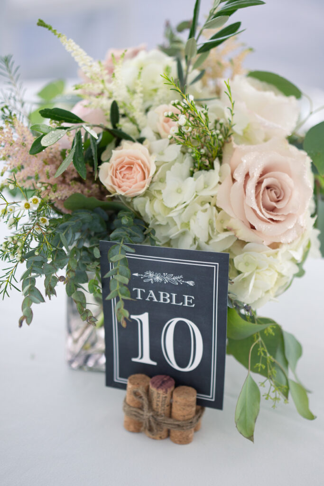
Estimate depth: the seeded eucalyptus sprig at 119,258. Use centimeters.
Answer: 38.8cm.
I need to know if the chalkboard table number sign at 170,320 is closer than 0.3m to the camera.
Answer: No.
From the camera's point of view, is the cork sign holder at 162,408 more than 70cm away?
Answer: No.
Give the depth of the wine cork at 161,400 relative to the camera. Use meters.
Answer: 0.427m.
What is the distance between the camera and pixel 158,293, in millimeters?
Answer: 422mm.
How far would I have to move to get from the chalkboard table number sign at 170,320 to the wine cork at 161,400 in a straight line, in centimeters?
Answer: 6.5cm.
